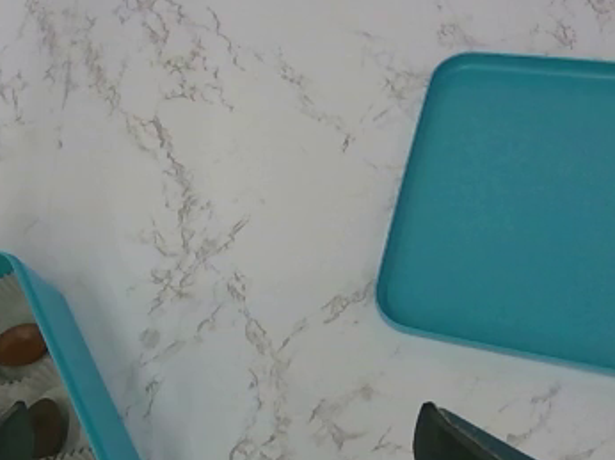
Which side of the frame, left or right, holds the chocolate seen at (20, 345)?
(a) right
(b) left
(b)
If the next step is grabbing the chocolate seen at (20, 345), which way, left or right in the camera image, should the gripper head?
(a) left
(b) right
(a)
